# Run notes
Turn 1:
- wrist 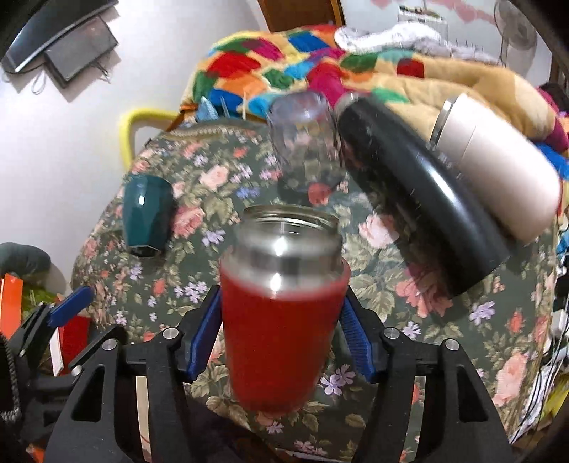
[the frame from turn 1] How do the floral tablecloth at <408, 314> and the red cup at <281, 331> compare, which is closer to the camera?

The red cup.

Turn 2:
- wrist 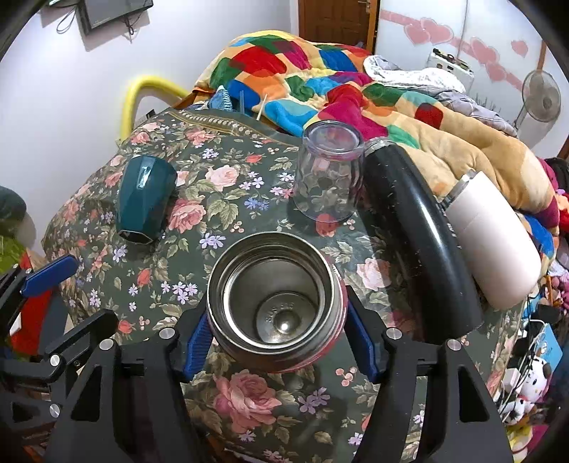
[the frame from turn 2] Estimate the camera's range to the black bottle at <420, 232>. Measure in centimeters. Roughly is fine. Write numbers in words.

Fifteen centimetres.

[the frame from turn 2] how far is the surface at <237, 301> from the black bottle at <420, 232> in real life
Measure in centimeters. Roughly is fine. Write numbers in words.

Fifteen centimetres.

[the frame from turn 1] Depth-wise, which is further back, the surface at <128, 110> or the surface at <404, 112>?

The surface at <128, 110>.

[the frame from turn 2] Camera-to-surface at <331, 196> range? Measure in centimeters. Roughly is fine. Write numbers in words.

Twenty centimetres.

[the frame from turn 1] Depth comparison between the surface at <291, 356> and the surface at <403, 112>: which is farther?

The surface at <403, 112>.

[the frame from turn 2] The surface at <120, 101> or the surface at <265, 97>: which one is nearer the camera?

The surface at <265, 97>.

